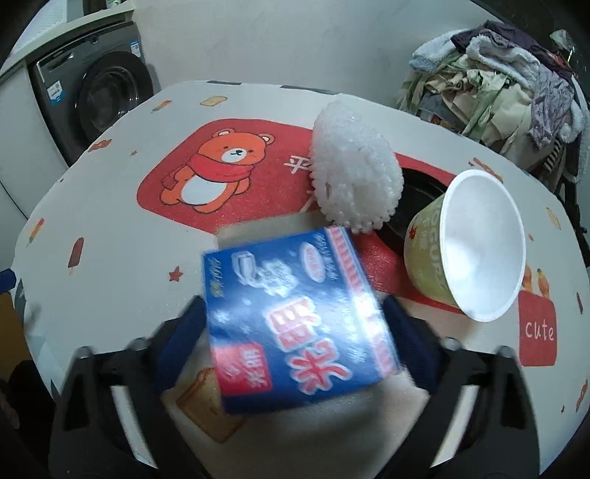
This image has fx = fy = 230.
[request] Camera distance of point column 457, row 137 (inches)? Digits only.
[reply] 11.3
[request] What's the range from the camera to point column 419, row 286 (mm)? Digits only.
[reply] 125
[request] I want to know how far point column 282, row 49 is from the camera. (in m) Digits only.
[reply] 0.726
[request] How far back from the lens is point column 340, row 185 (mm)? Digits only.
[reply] 115
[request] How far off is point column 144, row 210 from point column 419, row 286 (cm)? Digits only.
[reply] 23.5
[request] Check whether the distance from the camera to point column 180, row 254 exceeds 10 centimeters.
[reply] yes
